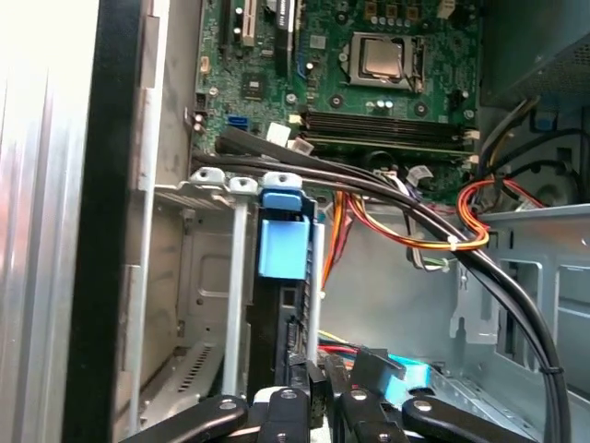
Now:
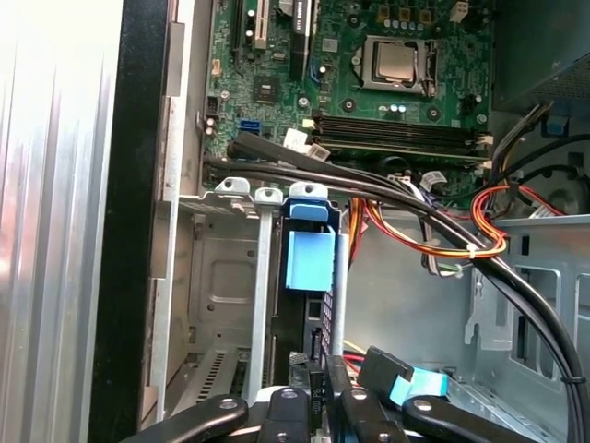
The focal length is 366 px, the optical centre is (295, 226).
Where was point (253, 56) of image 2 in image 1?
[241, 53]
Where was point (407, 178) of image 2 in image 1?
[394, 173]
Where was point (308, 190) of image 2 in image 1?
[281, 180]
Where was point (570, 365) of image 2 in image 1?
[547, 356]
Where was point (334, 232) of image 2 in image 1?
[308, 221]
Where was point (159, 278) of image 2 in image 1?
[133, 265]
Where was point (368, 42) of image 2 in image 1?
[355, 39]
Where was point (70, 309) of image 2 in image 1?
[62, 303]
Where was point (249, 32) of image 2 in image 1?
[237, 30]
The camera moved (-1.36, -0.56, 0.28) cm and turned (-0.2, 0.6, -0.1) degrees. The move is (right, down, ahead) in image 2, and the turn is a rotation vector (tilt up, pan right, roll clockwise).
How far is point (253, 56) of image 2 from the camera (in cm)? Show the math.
In image 1: (241, 53)
Lens distortion: small
Without the rotation = (241, 53) rotated by (0.2, -0.6, 0.1) degrees = (237, 51)
Disparity in x = 237 - 253 = -16 px
Pixels from centre = 237 - 295 = -58 px
Depth = (focal length × move right - pixels from centre × move ahead) / disparity = (366 × (-1.36) - (-58) × 0.28) / (-16) = (-497.76 - (-16.24)) / (-16) = -481.52 / (-16) = 30.1 cm
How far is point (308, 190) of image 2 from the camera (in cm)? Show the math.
In image 1: (281, 180)
Lens distortion: small
Without the rotation = (281, 180) rotated by (0.2, -0.6, 0.1) degrees = (277, 179)
Disparity in x = 277 - 308 = -31 px
Pixels from centre = 277 - 295 = -18 px
Depth = (focal length × move right - pixels from centre × move ahead) / disparity = (366 × (-1.36) - (-18) × 0.28) / (-31) = (-497.76 - (-5.04)) / (-31) = -492.72 / (-31) = 15.9 cm
